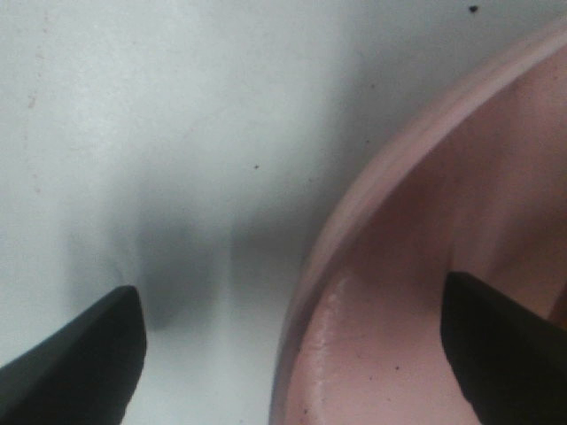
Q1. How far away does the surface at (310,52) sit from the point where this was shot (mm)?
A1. I'd say 104 mm.

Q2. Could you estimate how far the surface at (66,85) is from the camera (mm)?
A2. I'd estimate 101 mm.

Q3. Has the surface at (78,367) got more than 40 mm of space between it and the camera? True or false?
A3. True.

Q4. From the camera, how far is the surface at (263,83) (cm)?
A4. Around 10.5 cm.

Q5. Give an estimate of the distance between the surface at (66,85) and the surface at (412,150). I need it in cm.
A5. Looks like 8.1 cm.

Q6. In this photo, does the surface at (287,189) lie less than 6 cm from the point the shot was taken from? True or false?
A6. False.

